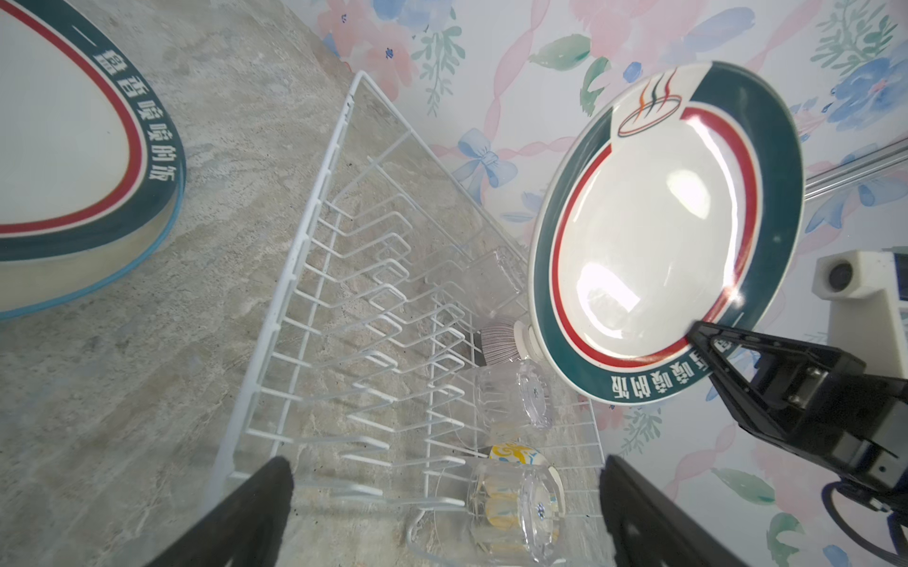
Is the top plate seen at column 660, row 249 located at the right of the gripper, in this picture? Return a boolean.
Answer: True
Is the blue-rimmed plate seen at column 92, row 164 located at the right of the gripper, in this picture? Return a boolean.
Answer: False
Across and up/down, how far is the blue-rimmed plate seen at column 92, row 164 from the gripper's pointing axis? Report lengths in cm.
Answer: Left by 20 cm, up by 7 cm.
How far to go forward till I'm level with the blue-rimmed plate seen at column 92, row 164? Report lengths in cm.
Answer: About 14 cm.
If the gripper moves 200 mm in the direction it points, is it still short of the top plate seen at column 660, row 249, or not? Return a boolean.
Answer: False
